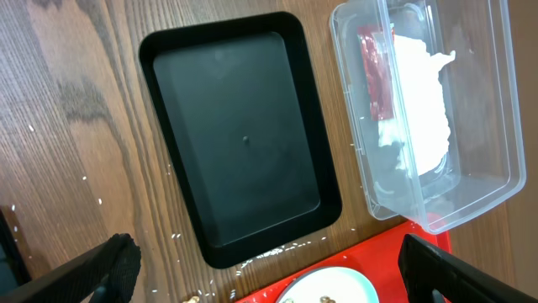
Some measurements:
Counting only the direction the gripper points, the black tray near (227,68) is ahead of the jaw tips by 281 mm.
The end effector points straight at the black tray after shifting 52 mm to the left and 16 mm up.
